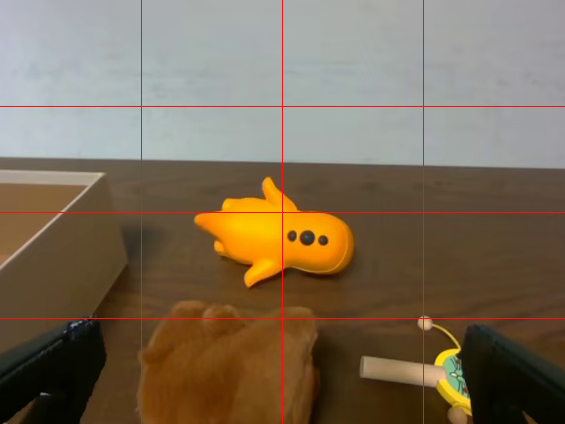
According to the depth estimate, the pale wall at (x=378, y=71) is 0.552 m from the camera.
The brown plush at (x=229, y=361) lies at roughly 0.208 m from the camera.
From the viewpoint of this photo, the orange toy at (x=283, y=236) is 0.344 m away.
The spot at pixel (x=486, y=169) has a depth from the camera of 0.600 m.
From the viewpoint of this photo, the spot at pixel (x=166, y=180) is 0.566 m away.
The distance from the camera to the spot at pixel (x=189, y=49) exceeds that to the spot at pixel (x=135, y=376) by 0.269 m.
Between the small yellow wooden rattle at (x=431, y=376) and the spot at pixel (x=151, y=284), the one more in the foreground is the small yellow wooden rattle at (x=431, y=376).
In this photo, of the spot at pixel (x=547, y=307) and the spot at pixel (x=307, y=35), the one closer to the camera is the spot at pixel (x=547, y=307).
